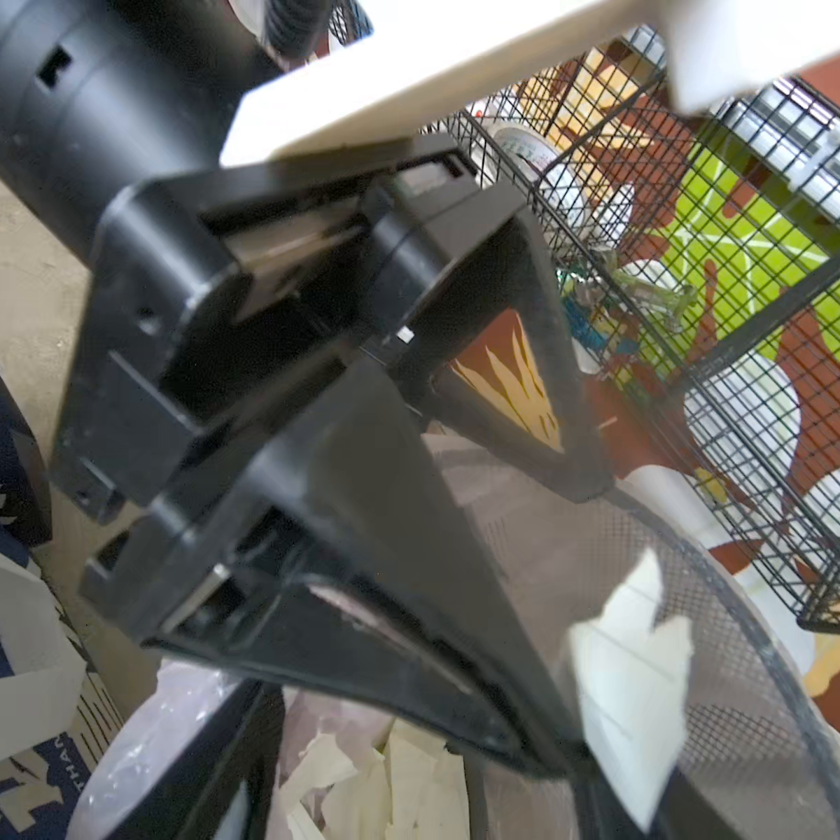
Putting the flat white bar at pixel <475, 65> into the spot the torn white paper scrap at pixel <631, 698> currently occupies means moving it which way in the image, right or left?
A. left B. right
B. right
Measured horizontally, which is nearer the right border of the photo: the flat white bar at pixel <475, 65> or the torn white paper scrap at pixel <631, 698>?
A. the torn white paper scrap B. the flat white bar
A. the torn white paper scrap
